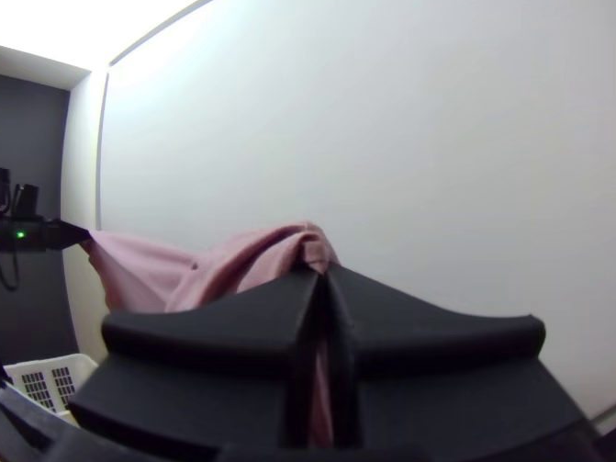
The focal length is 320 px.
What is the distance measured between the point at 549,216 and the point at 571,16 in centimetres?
43.2

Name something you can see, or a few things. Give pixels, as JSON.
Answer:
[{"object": "gathered cloth", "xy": [252, 257]}]

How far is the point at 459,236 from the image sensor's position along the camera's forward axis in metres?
0.532

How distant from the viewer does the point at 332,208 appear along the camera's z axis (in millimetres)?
640

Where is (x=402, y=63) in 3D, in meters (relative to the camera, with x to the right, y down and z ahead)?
(0.188, -0.331, 0.546)

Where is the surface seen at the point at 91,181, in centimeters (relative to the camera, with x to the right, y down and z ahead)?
(-92.7, -17.5, 110.2)

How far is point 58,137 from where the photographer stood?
4.150 feet

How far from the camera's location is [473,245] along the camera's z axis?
1.711ft

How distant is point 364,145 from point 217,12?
2.131 feet

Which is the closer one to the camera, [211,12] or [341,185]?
[341,185]

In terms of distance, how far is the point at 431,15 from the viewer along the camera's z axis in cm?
50.3

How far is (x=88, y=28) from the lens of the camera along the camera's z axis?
882 millimetres

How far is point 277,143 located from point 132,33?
0.939 m

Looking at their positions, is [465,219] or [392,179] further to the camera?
[392,179]

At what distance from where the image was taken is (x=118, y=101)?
1007mm

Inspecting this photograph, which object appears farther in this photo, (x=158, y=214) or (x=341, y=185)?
(x=158, y=214)

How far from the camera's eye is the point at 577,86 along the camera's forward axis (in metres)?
0.384
